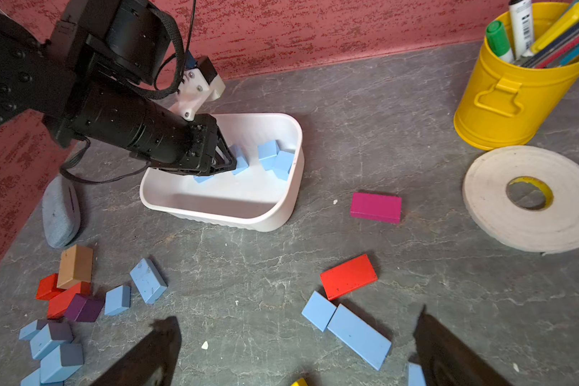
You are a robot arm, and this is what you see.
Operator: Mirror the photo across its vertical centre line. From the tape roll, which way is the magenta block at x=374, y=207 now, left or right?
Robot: Right
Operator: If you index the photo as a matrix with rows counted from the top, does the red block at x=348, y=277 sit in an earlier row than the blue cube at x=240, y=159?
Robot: No
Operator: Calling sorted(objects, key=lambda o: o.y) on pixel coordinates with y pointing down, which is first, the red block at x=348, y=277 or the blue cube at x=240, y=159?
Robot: The blue cube
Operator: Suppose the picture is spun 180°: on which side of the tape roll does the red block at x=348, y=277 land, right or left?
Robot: Right
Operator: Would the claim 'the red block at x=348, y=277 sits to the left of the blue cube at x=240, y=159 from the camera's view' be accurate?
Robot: No
